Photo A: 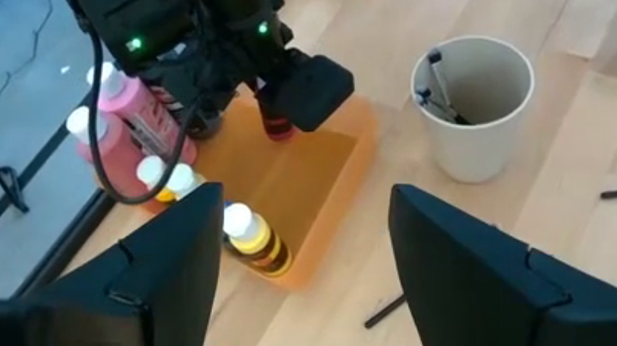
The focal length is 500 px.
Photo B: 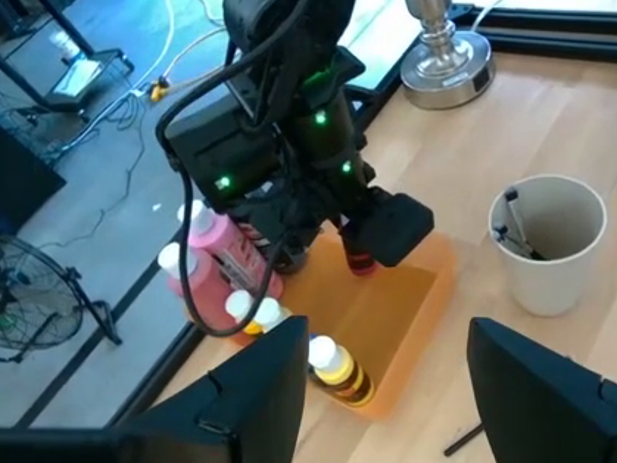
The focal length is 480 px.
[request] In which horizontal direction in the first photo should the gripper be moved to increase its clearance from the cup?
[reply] left
